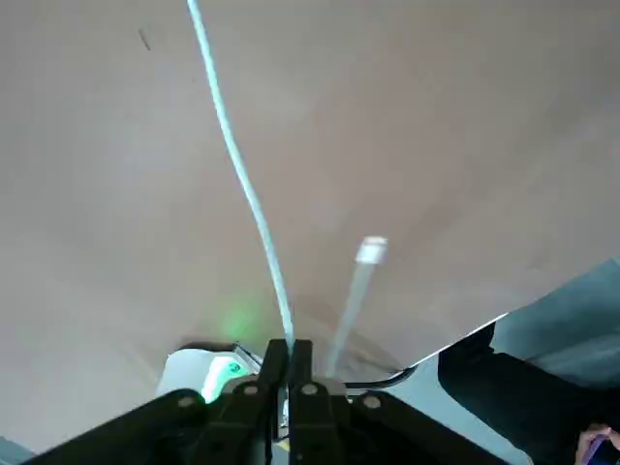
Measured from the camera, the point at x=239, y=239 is 48 centimeters away.
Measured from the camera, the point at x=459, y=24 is 32 centimeters away.
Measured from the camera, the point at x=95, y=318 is 61 centimeters away.
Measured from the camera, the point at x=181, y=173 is 44 centimeters away.
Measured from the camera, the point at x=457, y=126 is 37 centimeters away.
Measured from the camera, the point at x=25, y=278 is 59 centimeters away.
